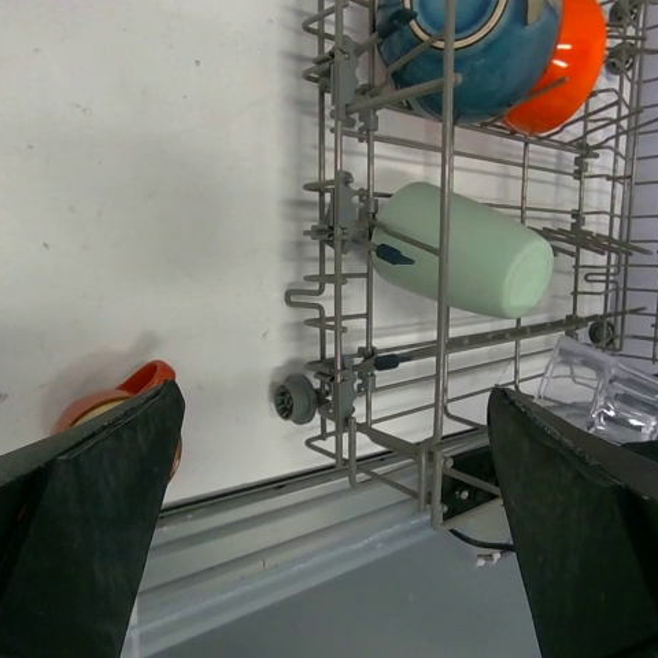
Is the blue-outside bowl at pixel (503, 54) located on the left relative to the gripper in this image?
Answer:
no
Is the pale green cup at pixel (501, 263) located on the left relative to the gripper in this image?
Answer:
no
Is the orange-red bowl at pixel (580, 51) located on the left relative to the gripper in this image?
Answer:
no
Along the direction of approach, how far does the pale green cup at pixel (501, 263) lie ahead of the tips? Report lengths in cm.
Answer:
15.2 cm.
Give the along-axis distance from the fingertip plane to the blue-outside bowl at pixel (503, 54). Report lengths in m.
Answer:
Still 0.248 m.
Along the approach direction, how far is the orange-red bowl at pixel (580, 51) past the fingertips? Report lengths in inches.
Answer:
Roughly 12.5 in.
